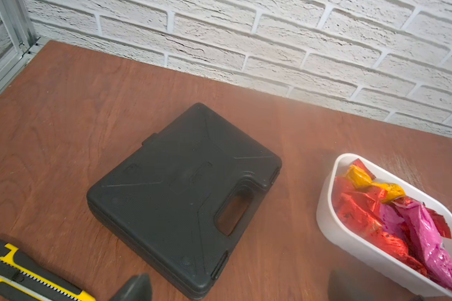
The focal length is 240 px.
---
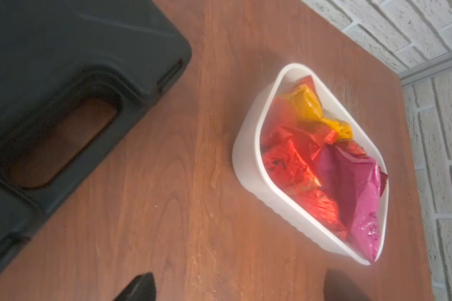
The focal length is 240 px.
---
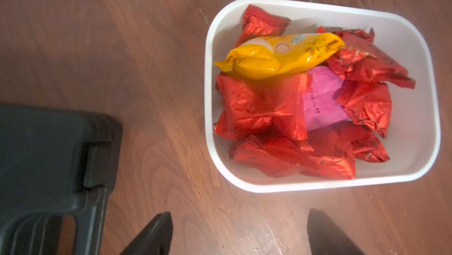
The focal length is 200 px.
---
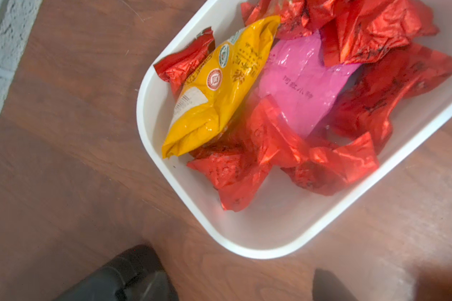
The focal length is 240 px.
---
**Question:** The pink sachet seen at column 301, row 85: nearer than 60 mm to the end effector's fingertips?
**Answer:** No

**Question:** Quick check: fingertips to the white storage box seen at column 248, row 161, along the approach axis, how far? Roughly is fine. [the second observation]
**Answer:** 151 mm

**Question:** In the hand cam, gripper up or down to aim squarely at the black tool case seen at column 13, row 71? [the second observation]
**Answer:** Up

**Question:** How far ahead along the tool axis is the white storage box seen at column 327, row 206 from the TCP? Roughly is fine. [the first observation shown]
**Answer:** 242 mm

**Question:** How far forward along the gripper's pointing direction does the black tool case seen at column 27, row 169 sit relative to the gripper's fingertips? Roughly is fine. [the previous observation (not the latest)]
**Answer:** 42 mm

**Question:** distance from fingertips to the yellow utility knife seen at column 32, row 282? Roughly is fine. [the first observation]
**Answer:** 312 mm

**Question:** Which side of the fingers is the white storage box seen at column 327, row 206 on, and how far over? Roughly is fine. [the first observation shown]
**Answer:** Right: 138 mm

